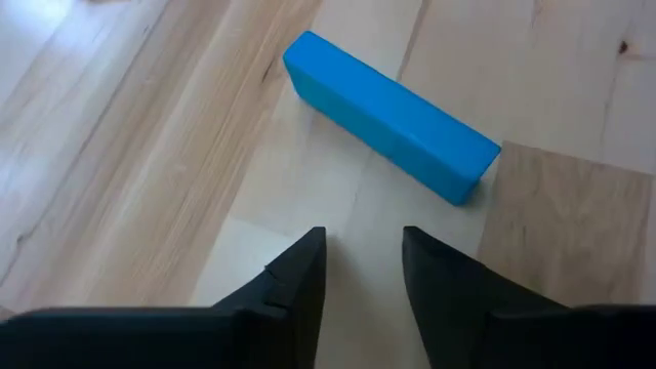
nearer of point <441, 323> and point <522, 169> ... Point <441, 323>
closer one (point <144, 350>, point <547, 232>) ... Point <144, 350>
d(point <441, 323>, point <144, 350>) ... 2.4 in
point <335, 280> range from camera ... 4.2 in
distance camera to point <65, 154> ... 5.4 in
point <592, 62> distance from viewpoint ... 4.5 in
